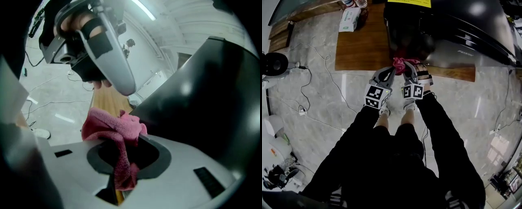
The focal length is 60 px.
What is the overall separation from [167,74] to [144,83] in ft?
5.615

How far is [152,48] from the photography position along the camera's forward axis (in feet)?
7.634

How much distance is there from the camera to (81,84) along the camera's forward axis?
1.302m

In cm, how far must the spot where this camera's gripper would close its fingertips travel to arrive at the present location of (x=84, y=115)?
110.1

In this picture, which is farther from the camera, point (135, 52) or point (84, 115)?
point (135, 52)

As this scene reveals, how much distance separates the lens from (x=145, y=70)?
3.113 metres

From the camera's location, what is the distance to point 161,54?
2.250m

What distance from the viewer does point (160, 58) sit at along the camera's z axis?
2564 millimetres

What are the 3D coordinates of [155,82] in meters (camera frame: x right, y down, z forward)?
(1.715, -1.364, 3.665)

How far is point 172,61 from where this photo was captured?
7.040 feet

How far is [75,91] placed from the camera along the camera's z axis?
1.050 metres

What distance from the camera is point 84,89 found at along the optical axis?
1.283 metres

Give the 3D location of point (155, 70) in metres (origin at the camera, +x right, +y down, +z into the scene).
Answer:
(1.533, -1.903, 3.193)

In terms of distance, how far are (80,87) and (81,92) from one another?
174 mm

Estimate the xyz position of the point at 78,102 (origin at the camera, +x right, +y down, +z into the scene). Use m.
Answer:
(-0.940, -0.008, 0.956)

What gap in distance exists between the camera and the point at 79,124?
2.462 ft

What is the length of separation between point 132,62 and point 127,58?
0.258 meters

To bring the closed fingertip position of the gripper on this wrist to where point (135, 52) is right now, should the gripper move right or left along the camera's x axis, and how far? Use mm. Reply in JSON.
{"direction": "right", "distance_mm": 305}

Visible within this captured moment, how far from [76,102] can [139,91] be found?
3447mm

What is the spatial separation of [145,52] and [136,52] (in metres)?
0.469

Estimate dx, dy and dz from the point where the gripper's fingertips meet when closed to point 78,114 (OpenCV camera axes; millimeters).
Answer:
(-822, 127, 728)

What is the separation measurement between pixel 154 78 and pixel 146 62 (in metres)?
1.115
